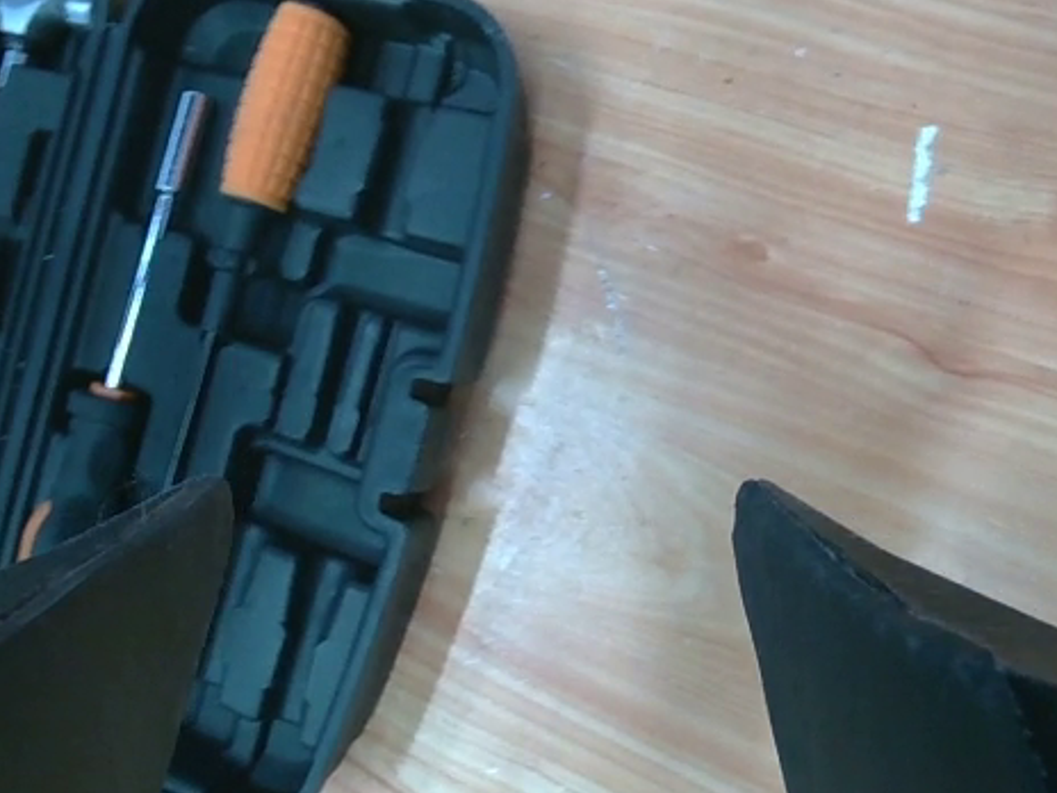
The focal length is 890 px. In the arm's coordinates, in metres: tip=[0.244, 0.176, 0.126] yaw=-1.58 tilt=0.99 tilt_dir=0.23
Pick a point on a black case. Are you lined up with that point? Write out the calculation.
Black case: pixel (354, 336)
Spot straight below the gripper: (625, 484)
Error right in the image ≈ -0.077 m
Error up in the image ≈ 0.043 m
Image right, in the arm's axes = (cos(yaw), sin(yaw)) = (cos(-1.58), sin(-1.58)) = (-0.009, -1.000)
Image up, in the arm's axes = (-sin(yaw), cos(yaw)) = (1.000, -0.009)
Move = error right × image right + error up × image up = -0.077 × (-0.009, -1.000) + 0.043 × (1.000, -0.009) = (0.044, 0.077) m
Target = tip + move = (0.244, 0.176) + (0.044, 0.077) = (0.288, 0.253) m
Length of the move = √(0.044² + 0.077²) = 0.089 m
Lined up (within 0.02 m)? 0.089 ≥ 0.02, so no
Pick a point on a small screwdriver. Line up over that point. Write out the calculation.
Small screwdriver: pixel (105, 413)
Spot straight below the gripper: (625, 484)
Error right in the image ≈ -0.162 m
Error up in the image ≈ 0.022 m
Image right, in the arm's axes = (cos(yaw), sin(yaw)) = (cos(-1.58), sin(-1.58)) = (-0.009, -1.000)
Image up, in the arm's axes = (-sin(yaw), cos(yaw)) = (1.000, -0.009)
Move = error right × image right + error up × image up = -0.162 × (-0.009, -1.000) + 0.022 × (1.000, -0.009) = (0.023, 0.162) m
Target = tip + move = (0.244, 0.176) + (0.023, 0.162) = (0.267, 0.338) m
Length of the move = √(0.023² + 0.162²) = 0.164 m
Already lined up (within 0.02 m)? 0.164 ≥ 0.02, so no
